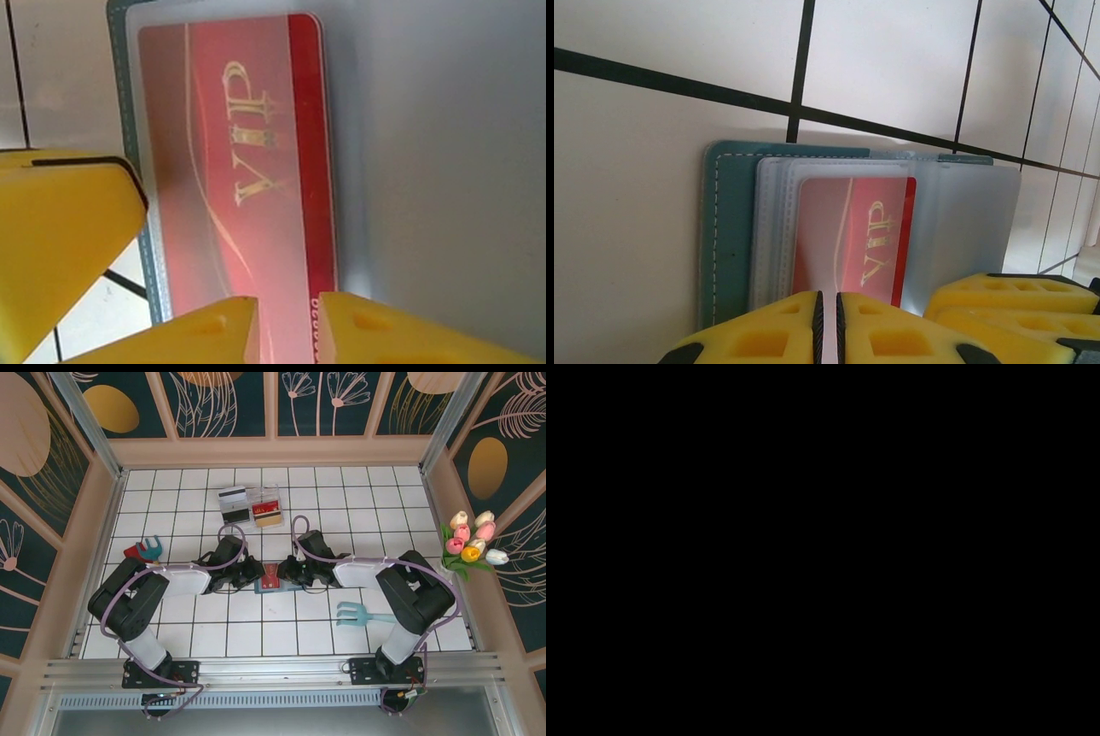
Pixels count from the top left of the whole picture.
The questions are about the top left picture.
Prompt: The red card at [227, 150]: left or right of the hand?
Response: Pretty sure it's left.

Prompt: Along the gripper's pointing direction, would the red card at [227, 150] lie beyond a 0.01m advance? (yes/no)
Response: Yes

